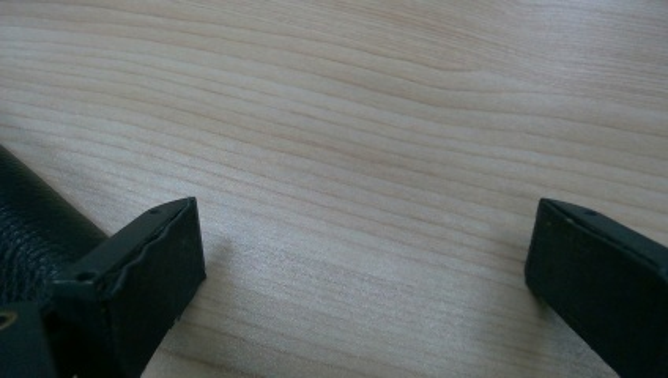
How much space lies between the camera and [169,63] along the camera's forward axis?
13.3 centimetres

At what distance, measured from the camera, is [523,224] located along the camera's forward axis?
0.102 m

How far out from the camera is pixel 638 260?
5.9cm

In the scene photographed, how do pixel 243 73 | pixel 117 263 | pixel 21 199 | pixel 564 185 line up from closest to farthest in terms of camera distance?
1. pixel 117 263
2. pixel 21 199
3. pixel 564 185
4. pixel 243 73

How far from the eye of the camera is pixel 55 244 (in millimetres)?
72

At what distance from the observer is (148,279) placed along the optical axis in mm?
62

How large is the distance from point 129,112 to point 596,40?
0.601ft

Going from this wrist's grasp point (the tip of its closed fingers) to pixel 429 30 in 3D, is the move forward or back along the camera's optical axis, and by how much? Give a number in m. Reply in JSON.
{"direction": "forward", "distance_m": 0.028}

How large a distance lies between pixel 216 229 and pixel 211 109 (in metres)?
0.046

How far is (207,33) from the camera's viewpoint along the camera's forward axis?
5.53 inches

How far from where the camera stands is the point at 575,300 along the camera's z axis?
0.072 meters

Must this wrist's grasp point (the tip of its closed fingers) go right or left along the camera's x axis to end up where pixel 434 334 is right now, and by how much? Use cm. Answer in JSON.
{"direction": "right", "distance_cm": 1.7}

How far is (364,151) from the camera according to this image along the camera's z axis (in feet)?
0.373

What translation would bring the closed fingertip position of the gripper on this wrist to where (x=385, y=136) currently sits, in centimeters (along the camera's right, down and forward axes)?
(0.9, -2.4, 0.4)

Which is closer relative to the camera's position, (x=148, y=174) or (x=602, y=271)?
(x=602, y=271)

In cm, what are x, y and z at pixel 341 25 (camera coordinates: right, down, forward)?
(0.3, -6.8, 14.2)

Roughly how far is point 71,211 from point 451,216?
0.101 meters

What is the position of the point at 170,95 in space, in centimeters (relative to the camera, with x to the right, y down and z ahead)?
(-6.0, -3.4, 12.6)

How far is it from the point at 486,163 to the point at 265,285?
0.079m

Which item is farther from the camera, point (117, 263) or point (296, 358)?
point (296, 358)

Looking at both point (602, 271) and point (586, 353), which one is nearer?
point (602, 271)

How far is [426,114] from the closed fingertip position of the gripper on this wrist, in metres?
0.042

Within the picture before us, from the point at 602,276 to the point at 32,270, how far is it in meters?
0.114

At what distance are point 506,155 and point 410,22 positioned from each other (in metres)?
0.070

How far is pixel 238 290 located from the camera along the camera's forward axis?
0.093m

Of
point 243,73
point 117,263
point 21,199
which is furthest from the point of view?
point 243,73

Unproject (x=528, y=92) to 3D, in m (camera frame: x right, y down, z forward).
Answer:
(0.072, -0.036, 0.126)
